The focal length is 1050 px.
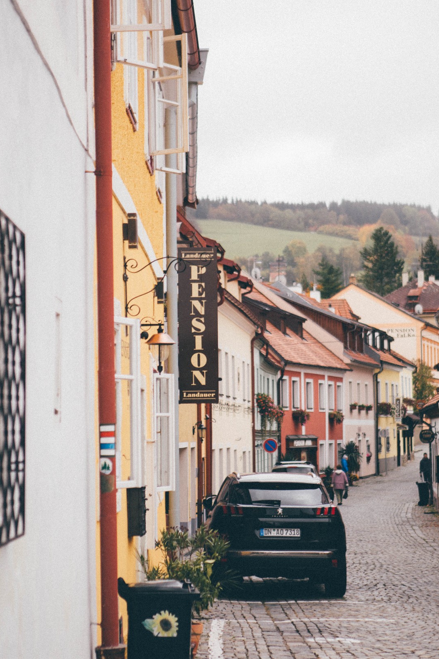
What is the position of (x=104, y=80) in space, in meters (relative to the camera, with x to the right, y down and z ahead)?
(-0.73, -1.59, 6.74)

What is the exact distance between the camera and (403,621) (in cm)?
1170

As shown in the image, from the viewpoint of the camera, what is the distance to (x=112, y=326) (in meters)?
6.58

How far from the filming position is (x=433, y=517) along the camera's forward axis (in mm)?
34033

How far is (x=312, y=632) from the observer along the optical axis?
35.6ft

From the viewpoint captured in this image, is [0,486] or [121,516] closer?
[0,486]

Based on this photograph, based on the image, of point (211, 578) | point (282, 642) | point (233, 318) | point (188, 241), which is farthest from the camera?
point (233, 318)

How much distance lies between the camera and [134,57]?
9.54 m

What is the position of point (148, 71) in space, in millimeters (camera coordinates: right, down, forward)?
(-787, -2878, 11769)

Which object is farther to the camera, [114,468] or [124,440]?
[124,440]

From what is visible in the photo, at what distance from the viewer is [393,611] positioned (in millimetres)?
12459

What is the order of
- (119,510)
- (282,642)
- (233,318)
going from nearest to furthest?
(119,510) < (282,642) < (233,318)

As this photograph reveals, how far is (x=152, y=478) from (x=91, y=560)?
5.04 meters

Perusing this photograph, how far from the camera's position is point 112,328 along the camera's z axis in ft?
21.6

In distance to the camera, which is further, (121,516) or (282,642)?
(282,642)

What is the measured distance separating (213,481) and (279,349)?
791 inches

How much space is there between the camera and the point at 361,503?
40889 millimetres

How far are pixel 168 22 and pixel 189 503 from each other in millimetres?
17173

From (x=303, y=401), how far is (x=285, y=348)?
13.4 feet

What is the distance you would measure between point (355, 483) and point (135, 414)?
49.3m

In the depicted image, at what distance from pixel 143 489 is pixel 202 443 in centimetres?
1864

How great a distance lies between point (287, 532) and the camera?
13.2 m

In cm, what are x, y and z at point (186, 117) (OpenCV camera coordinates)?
(-33, -214, 1068)
